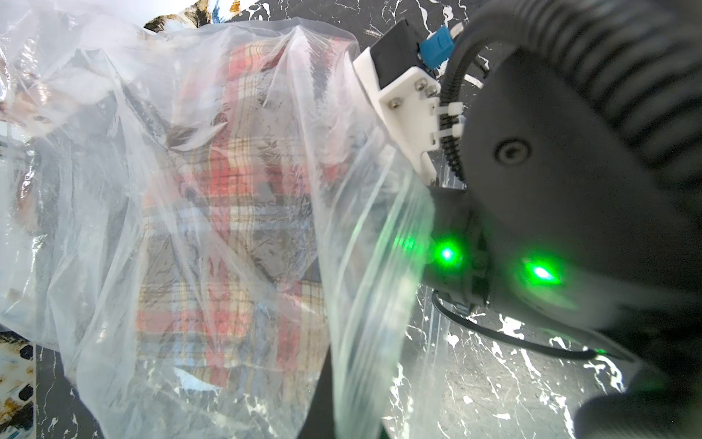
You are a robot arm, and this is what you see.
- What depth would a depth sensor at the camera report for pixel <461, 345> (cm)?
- 24.8cm
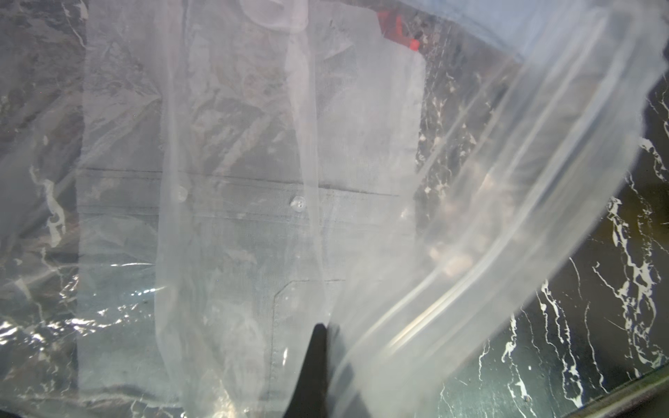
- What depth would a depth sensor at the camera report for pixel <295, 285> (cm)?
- 20.7cm
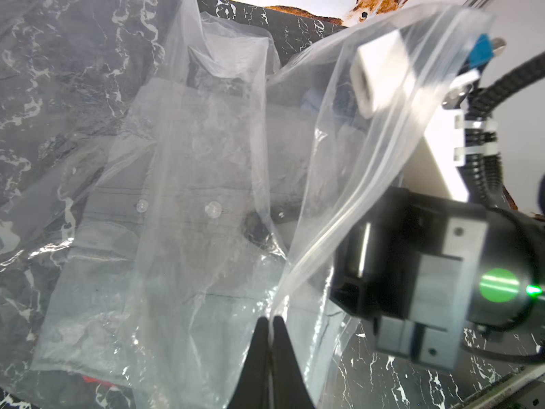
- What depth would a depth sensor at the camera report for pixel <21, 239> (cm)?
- 23.1cm
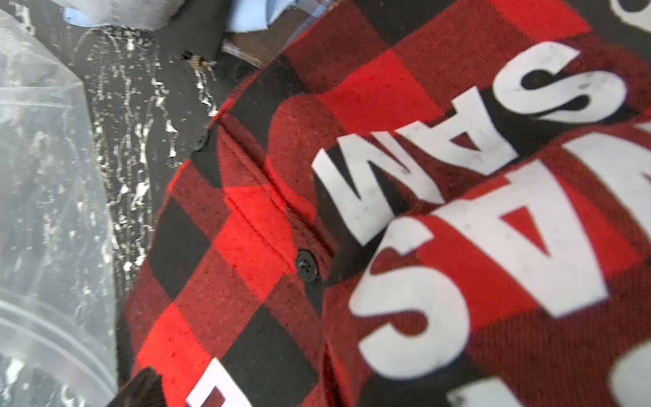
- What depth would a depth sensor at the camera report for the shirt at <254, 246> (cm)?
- 17.5cm
